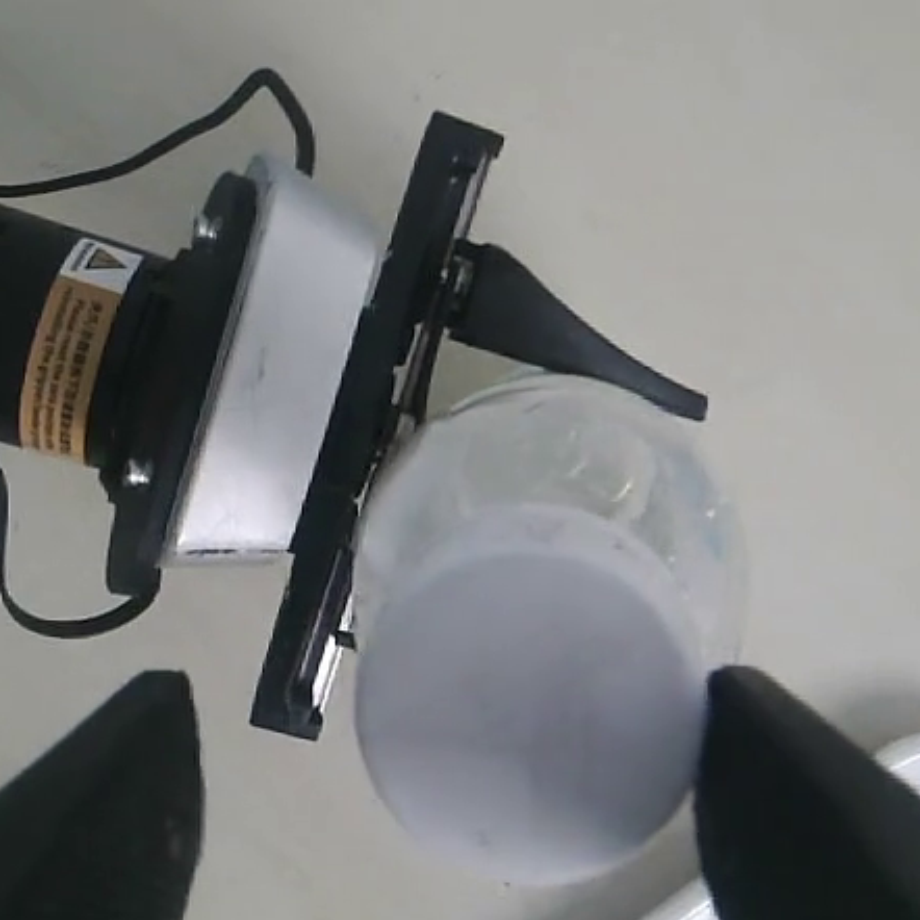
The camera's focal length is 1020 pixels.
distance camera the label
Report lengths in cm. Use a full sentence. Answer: Looking through the camera, the label is about 24.1 centimetres away.
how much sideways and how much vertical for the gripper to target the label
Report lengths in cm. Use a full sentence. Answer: The sideways and vertical offset from the gripper's axis to the label is 8.1 centimetres to the left and 2.8 centimetres up.
